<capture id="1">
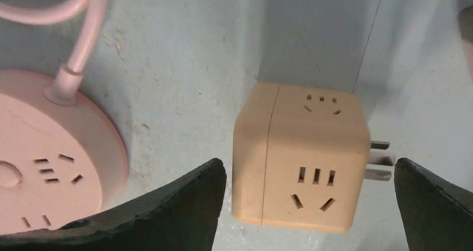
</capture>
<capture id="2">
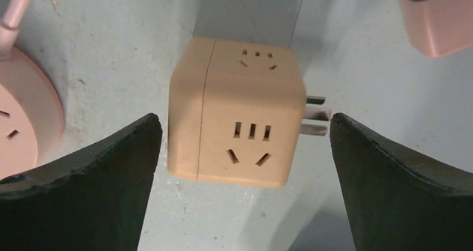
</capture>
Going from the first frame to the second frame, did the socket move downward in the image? No.
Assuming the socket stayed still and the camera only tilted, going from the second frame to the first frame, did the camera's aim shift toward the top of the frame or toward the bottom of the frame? Toward the top of the frame.
